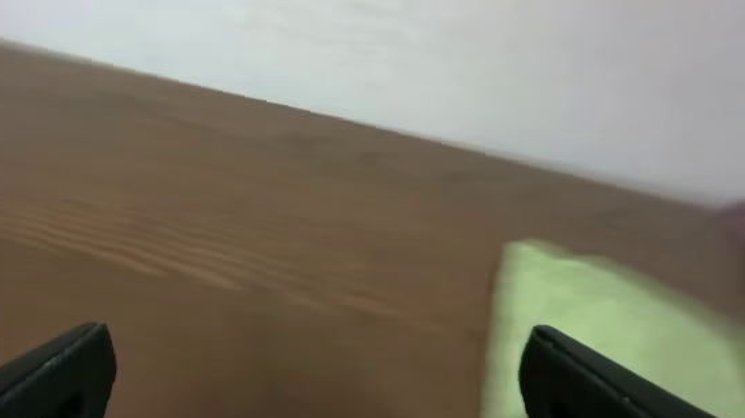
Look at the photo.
<question>If the end effector travels 0.42 m straight along where it's pointed, does it stop short of the cloth at pixel 611,327?
[1] Yes
[2] No</question>
<answer>2</answer>
<question>how far sideways is the cloth at pixel 611,327 from the tool tip
[1] right 0.26 m
[2] left 0.26 m</question>
<answer>1</answer>
